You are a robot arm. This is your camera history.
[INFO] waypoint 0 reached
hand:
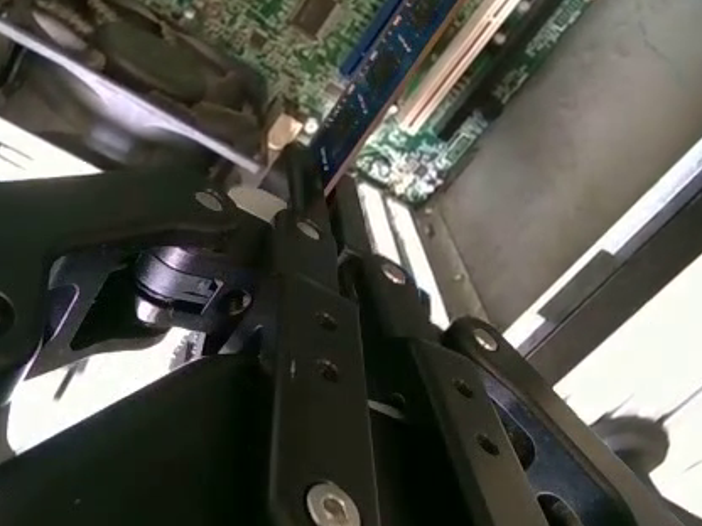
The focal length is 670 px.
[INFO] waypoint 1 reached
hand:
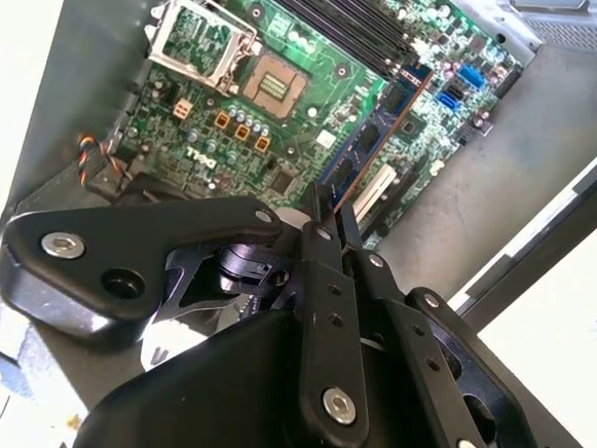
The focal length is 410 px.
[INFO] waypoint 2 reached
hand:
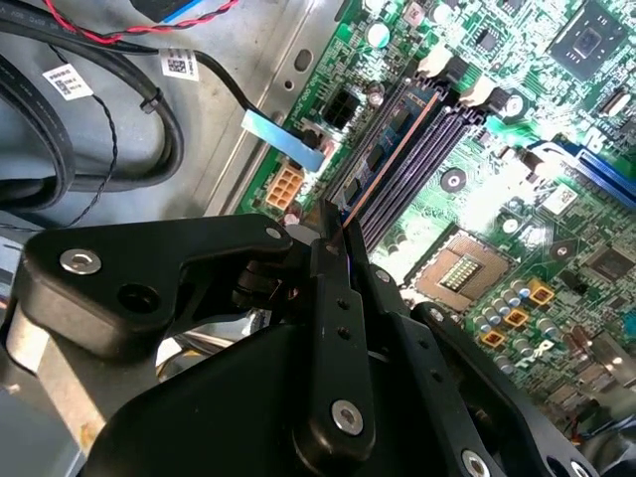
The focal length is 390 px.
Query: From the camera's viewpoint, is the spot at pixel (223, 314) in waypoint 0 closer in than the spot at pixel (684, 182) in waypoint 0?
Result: Yes
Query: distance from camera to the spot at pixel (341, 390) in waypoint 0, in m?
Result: Approx. 0.081 meters
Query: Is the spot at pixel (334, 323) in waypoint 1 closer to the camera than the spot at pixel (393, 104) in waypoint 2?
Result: Yes
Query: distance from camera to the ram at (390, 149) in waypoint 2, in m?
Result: Approx. 0.169 meters
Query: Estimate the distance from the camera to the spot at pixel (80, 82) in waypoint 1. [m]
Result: Approx. 0.224 meters
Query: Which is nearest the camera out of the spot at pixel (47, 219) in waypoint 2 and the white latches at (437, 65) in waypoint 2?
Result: The white latches at (437, 65) in waypoint 2
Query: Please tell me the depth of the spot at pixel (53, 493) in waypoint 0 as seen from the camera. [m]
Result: Approx. 0.059 meters
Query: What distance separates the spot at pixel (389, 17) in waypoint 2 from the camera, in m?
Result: Approx. 0.149 meters
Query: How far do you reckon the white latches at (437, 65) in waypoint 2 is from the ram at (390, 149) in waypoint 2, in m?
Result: Approx. 0.039 meters
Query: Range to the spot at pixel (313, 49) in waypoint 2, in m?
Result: Approx. 0.162 meters
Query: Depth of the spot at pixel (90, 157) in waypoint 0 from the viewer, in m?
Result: Approx. 0.186 meters
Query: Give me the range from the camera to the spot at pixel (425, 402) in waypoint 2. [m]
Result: Approx. 0.072 meters
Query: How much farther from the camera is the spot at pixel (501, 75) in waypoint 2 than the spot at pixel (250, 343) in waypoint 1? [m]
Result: 0.083 meters
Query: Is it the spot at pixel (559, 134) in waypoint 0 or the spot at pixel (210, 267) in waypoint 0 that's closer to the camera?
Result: The spot at pixel (210, 267) in waypoint 0
